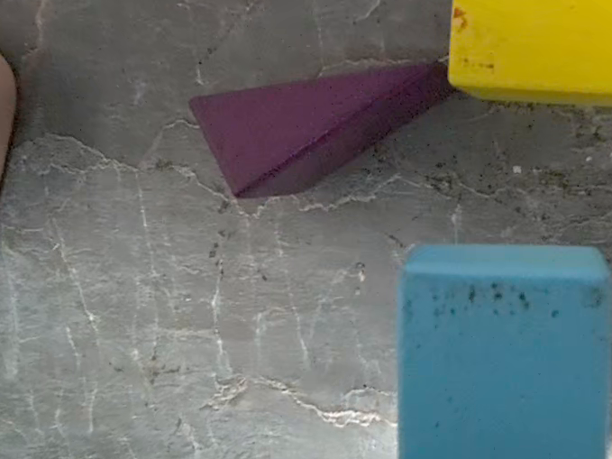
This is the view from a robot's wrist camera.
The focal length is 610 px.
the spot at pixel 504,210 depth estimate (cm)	15.1
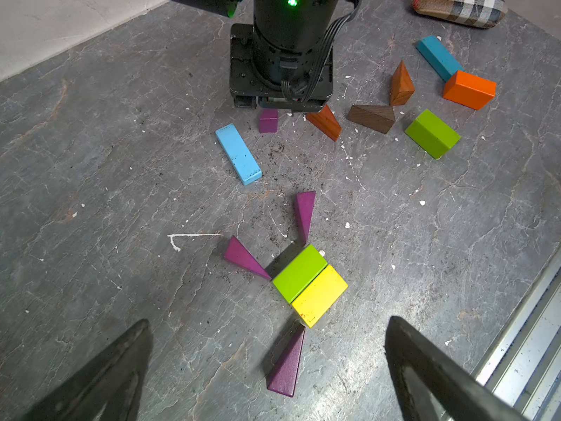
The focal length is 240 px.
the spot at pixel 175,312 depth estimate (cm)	26.4
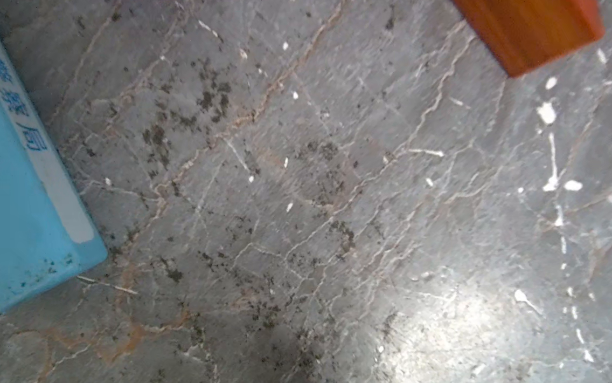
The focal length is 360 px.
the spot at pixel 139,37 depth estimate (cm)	10.0
